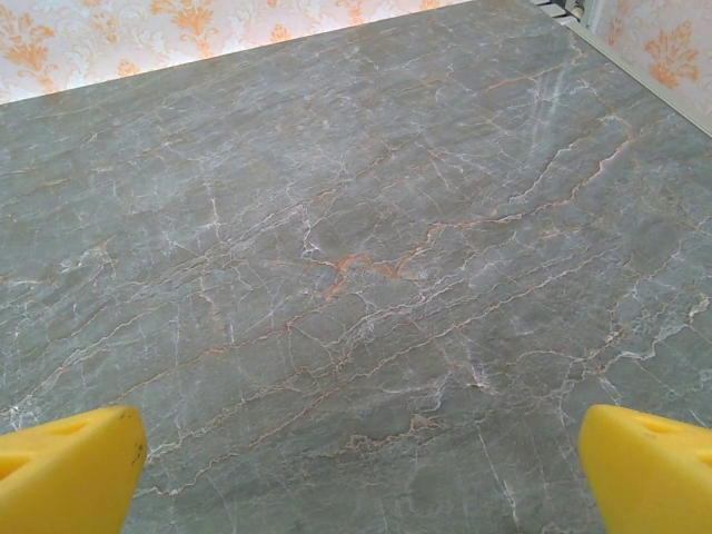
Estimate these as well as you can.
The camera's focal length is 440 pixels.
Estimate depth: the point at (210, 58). The camera is 14.7 in from the point at (210, 58).
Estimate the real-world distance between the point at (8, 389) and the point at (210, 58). Just about 11.8 in.
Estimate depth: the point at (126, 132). Estimated at 12.3 in.
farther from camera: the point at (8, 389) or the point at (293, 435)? The point at (8, 389), I'd say.
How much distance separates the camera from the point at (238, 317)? Close to 7.8 in.
